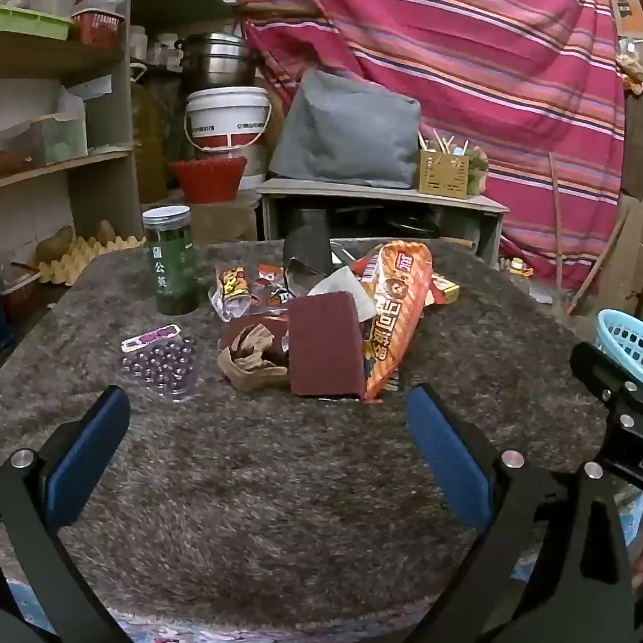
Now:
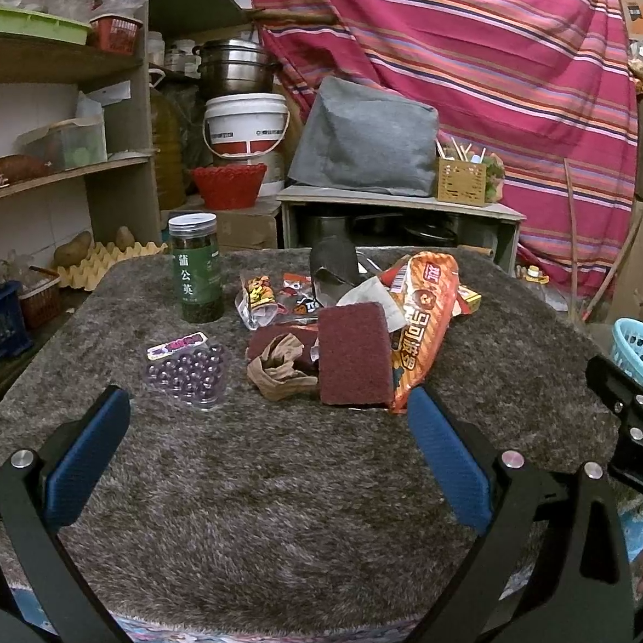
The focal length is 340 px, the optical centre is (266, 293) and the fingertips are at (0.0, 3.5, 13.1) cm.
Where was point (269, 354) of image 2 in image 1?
[239, 344]
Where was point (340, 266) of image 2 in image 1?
[314, 257]
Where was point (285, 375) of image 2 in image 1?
[254, 365]
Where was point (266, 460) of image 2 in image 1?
[235, 451]
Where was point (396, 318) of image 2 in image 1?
[366, 308]
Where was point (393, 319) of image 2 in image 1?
[364, 309]
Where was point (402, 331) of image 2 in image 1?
[372, 320]
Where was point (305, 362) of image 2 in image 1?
[275, 353]
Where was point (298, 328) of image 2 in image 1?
[270, 319]
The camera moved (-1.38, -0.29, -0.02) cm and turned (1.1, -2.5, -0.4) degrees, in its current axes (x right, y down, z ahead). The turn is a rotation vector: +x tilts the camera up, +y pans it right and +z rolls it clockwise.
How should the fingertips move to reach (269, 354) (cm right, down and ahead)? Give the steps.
Match in image 1: (239, 344)
Lens distortion: small
With the camera's turn undone = (239, 344) rotated by (-1.1, 2.5, 0.4) degrees = (253, 350)
Shift in x = 253 - 269 = -16 px
Pixels from centre = 253 - 266 = -13 px
Depth = (focal length * move right - pixels from centre * move ahead) / shift = (340 * (-1.38) - (-13) * (-0.02)) / (-16) = (-469.2 - 0.26) / (-16) = -469.46 / (-16) = 29.3 cm
Right of the camera = (x - centre x) * depth / focal length = (269 - 266) * 29.3 / 340 = 0.3 cm
Down from the camera = (y - centre y) * depth / focal length = (354 - 293) * 29.3 / 340 = 5.3 cm
From the fingertips = (right, down, depth) - fingertips = (0.3, 5.3, 29.3) - (0.0, 3.5, 13.1) = (0.3, 1.8, 16.2) cm
If I closed now, would that point be between the fingertips? no
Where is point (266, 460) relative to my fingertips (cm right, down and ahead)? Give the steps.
Match in image 1: (235, 451)
Lens distortion: too large to triangulate
Estimated depth: about 22.4 cm
Right of the camera: about 0.0 cm
Down from the camera: about 12.0 cm
From the fingertips = (right, down, depth) - fingertips = (0.0, 12.0, 22.4) - (0.0, 3.5, 13.1) = (0.0, 8.5, 9.3) cm
If I closed now, would that point be between the fingertips? no
